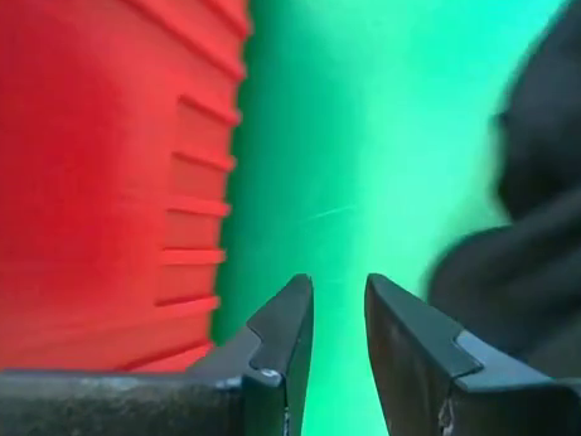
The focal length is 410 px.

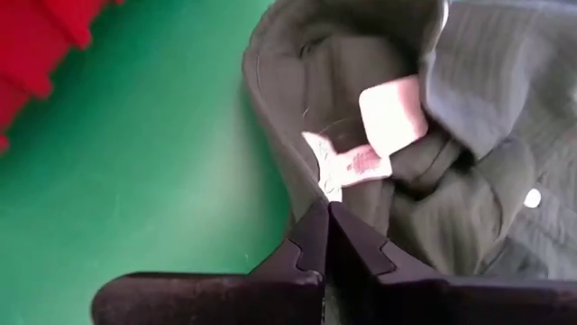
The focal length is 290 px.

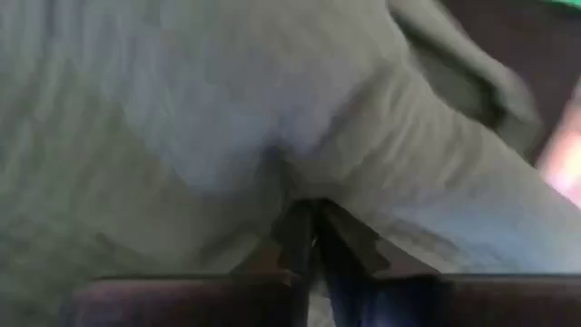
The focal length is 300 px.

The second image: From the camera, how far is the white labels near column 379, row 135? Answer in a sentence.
Measured from the camera, the white labels near column 379, row 135 are 13.7 centimetres away.
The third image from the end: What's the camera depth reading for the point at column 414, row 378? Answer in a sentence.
The distance from the camera to the point at column 414, row 378 comes out to 6.2 centimetres.
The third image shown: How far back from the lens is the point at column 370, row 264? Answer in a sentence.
The z-distance from the camera to the point at column 370, row 264 is 6.1 centimetres.
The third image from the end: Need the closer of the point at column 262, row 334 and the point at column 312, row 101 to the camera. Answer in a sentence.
Between the point at column 262, row 334 and the point at column 312, row 101, the one more in the foreground is the point at column 262, row 334.
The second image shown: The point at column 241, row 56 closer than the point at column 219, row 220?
no
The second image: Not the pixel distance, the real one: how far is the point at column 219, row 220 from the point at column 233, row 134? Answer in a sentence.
The point at column 219, row 220 and the point at column 233, row 134 are 5.1 centimetres apart.
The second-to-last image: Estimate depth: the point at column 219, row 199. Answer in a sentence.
From where the picture was taken, the point at column 219, row 199 is about 16.7 centimetres away.
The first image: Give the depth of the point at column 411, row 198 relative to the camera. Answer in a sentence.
The z-distance from the camera to the point at column 411, row 198 is 26.3 centimetres.
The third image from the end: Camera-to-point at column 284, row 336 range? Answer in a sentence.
The point at column 284, row 336 appears at a camera distance of 7.0 centimetres.
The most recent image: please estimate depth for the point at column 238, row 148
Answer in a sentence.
The distance from the camera to the point at column 238, row 148 is 9.4 centimetres.
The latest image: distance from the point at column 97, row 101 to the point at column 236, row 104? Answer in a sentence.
Measured point to point, the point at column 97, row 101 and the point at column 236, row 104 are 4.3 centimetres apart.
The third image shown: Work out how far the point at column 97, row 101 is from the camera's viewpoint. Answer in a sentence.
Seen from the camera, the point at column 97, row 101 lies at a depth of 9.0 centimetres.
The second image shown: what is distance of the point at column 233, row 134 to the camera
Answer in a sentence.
The distance between the lens and the point at column 233, row 134 is 17.7 centimetres.
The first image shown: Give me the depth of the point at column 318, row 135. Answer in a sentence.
The point at column 318, row 135 appears at a camera distance of 29.3 centimetres.
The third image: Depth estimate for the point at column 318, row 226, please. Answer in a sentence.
The camera sees the point at column 318, row 226 at a depth of 9.3 centimetres.
